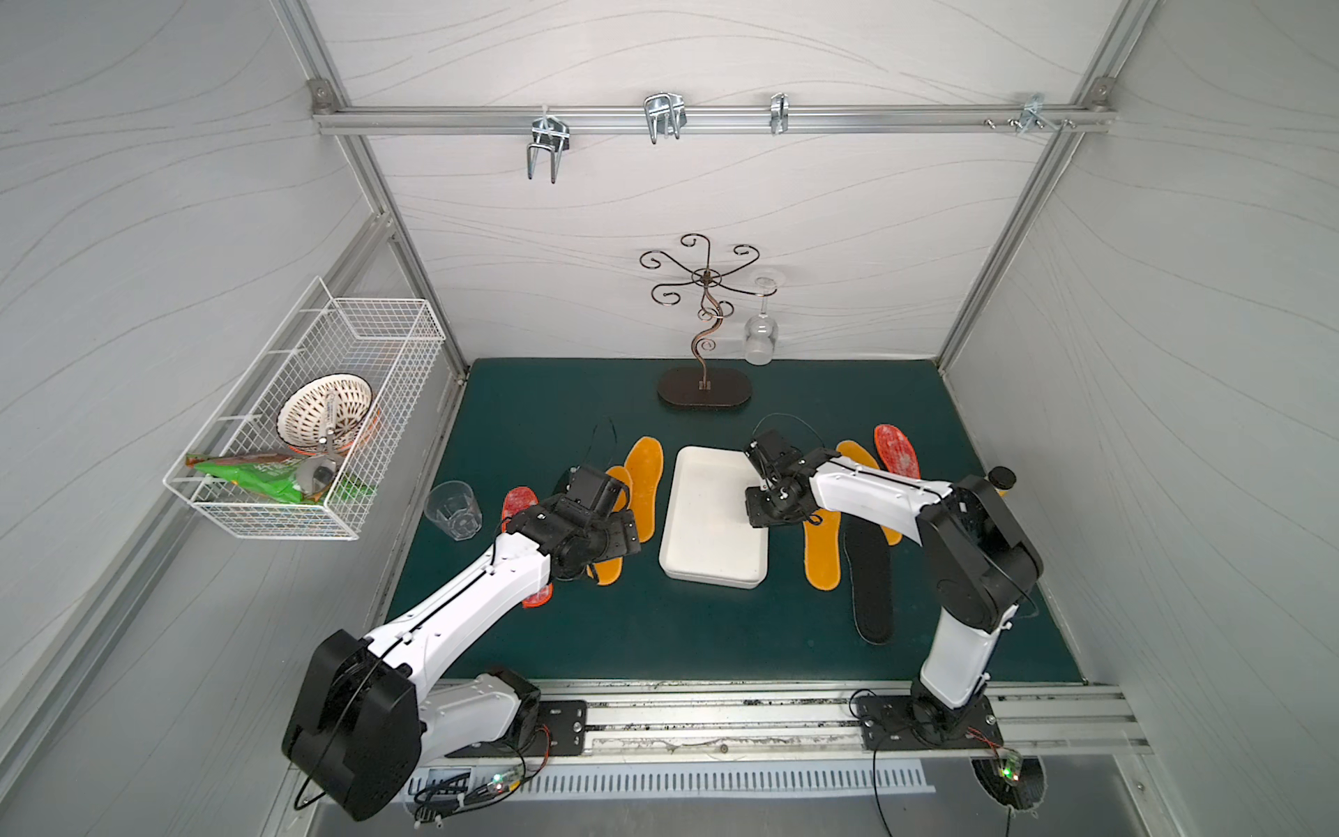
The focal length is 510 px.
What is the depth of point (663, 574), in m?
0.90
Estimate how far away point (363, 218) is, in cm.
91.9
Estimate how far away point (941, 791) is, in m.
0.71
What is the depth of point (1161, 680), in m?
0.72
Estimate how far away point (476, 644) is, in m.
0.50
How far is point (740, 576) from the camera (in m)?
0.90
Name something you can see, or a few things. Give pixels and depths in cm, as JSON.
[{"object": "hanging wine glass", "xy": [761, 331], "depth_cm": 99.0}, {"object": "white wire basket", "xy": [306, 441], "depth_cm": 65.6}, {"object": "clear plastic cup", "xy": [436, 499], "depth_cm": 94.5}, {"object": "brown metal glass rack", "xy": [679, 388], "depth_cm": 118.3}, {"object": "green plastic item", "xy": [270, 475], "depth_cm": 56.6}, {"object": "white plastic strainer", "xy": [300, 422], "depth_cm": 66.6}]
